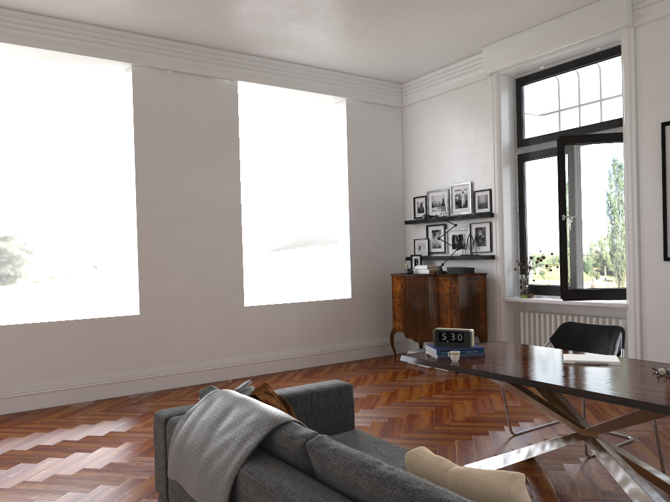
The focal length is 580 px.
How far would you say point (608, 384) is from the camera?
307 cm

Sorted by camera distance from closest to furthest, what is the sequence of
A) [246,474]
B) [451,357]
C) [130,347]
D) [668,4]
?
[246,474], [451,357], [668,4], [130,347]

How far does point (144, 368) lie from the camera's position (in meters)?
6.49

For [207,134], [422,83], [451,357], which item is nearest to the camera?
[451,357]

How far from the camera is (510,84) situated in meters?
7.24

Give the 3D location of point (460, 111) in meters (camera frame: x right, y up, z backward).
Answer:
(1.66, 2.01, -7.66)

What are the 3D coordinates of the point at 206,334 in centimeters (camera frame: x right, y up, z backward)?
(-153, -85, -690)

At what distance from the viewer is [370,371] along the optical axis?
7318mm

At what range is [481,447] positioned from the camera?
4359 mm

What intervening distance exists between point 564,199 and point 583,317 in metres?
1.35

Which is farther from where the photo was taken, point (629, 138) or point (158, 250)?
point (158, 250)

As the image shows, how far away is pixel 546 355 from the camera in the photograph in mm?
3943

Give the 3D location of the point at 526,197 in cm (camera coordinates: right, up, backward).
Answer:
(237, 83, -719)

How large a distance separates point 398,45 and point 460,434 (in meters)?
4.64

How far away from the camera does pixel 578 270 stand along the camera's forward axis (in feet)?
20.2

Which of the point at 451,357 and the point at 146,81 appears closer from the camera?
the point at 451,357

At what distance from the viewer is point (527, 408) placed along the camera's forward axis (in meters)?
5.41

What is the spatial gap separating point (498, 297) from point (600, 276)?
1.37 m

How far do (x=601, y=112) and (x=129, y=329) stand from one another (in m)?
5.70

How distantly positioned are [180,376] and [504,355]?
13.4ft

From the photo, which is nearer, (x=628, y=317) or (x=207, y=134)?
(x=628, y=317)

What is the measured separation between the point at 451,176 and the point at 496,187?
2.66 feet

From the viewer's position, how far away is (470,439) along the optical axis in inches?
179
